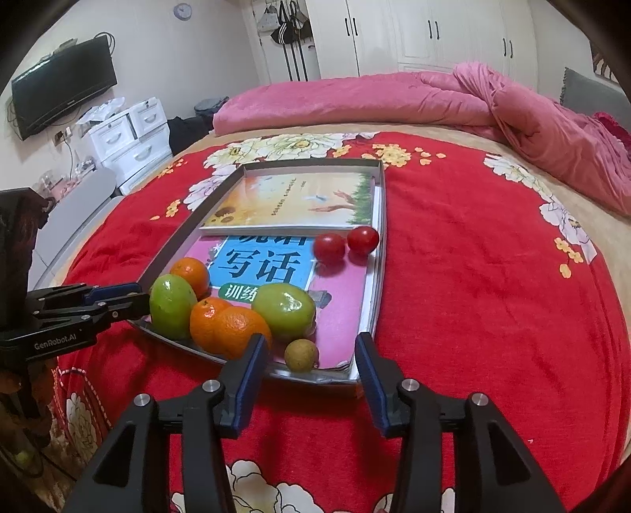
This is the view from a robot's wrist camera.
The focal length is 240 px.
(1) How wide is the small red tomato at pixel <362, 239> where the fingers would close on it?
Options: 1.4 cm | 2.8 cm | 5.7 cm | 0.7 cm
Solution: 2.8 cm
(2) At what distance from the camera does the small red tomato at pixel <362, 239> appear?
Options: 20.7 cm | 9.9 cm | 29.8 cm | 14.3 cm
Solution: 20.7 cm
